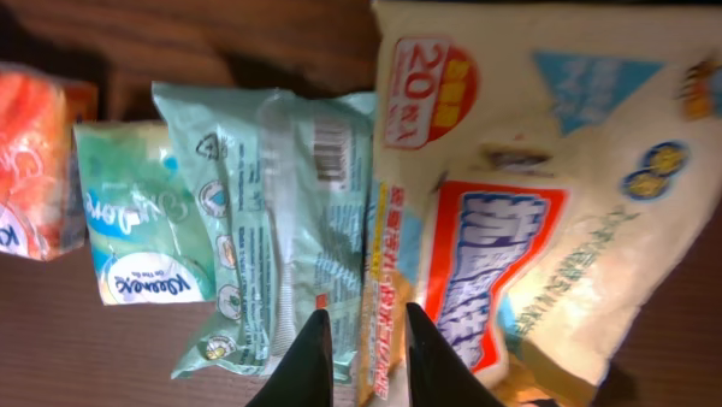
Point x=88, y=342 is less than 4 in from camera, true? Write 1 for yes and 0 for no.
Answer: 0
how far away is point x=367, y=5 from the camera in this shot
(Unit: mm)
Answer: roughly 158 mm
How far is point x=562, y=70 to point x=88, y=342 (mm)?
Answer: roughly 236 mm
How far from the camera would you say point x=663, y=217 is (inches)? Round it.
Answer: roughly 5 in
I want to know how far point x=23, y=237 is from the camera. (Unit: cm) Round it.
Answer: roughly 15 cm
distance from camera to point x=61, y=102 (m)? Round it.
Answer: roughly 0.14 m
